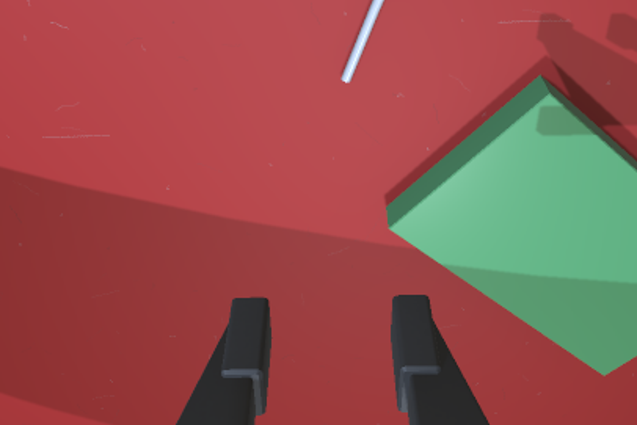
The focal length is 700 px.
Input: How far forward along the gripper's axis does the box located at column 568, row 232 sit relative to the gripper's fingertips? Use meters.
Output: 0.270
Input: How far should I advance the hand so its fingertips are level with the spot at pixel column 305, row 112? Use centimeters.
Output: 29.5
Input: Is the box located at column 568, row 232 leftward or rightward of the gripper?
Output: right
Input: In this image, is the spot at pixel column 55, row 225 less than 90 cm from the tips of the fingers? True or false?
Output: true
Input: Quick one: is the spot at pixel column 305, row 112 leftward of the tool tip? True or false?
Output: true
